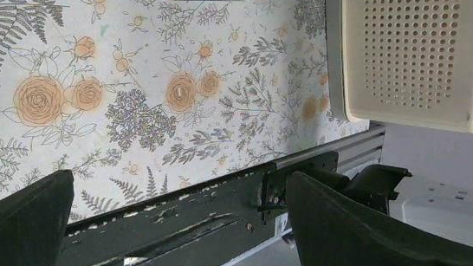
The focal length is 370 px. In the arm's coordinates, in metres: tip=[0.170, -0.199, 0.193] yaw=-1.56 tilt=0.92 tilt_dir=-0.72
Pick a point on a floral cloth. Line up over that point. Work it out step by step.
Floral cloth: at (39, 46)
Spot straight below the gripper: (21, 111)
Error right in the picture ≈ 0.017 m
Error up in the picture ≈ 0.049 m
Picture right, in the arm's axes = (cos(yaw), sin(yaw)) = (cos(-1.56), sin(-1.56)) = (0.011, -1.000)
Picture up, in the arm's axes = (-sin(yaw), cos(yaw)) = (1.000, 0.011)
Move = error right * picture right + error up * picture up = 0.017 * (0.011, -1.000) + 0.049 * (1.000, 0.011) = (0.049, -0.016) m
Goal = tip + move = (0.170, -0.199) + (0.049, -0.016) = (0.219, -0.215) m
Length of the move = sqrt(0.049^2 + (-0.016)^2) = 0.052 m
Lined up already (within 0.02 m)? 0.052 >= 0.02, so no
